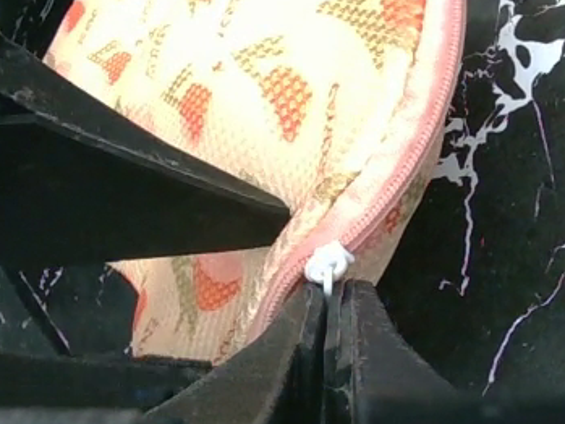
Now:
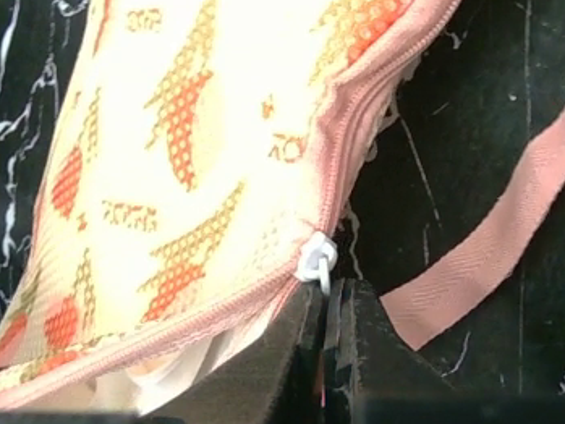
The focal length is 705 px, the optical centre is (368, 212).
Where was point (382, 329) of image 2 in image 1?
on the gripper
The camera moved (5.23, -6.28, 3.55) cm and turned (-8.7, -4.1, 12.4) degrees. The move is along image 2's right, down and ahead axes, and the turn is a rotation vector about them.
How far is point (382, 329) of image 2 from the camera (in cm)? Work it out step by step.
Match in image 1: it moves with the camera, so can't triangulate
Depth by eye ≈ 11.1 cm
